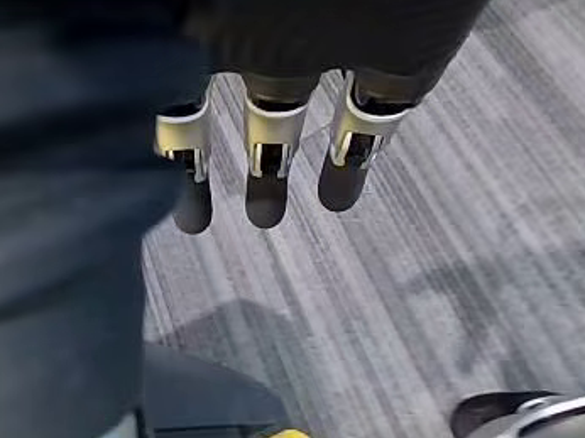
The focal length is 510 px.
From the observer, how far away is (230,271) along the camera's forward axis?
673 mm

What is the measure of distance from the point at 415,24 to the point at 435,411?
530 mm

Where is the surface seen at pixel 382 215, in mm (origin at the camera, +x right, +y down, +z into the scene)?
(105, -2, 619)

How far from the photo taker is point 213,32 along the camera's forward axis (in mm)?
65

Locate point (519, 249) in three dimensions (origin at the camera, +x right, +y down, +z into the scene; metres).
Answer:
(0.234, 0.033, 0.559)

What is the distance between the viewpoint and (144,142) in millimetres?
58

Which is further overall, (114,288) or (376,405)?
(376,405)

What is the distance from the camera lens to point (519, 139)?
59.2cm

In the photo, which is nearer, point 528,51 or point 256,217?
point 256,217

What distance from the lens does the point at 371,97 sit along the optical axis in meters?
0.118

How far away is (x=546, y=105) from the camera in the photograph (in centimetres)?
59.4

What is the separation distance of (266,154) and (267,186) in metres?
0.016

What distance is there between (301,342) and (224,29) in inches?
22.30

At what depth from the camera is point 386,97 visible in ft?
0.380

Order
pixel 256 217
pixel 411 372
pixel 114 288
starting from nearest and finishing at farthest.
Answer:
1. pixel 114 288
2. pixel 256 217
3. pixel 411 372

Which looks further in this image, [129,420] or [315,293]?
[315,293]

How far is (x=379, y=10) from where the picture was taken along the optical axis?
0.072 metres

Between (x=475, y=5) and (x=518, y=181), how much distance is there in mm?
546

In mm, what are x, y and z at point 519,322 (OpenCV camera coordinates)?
(227, 106, 538)

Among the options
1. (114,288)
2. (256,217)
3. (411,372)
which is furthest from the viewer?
(411,372)

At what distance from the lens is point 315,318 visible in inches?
24.10

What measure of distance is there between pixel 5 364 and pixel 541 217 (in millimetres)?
585

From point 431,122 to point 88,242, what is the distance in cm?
61.8
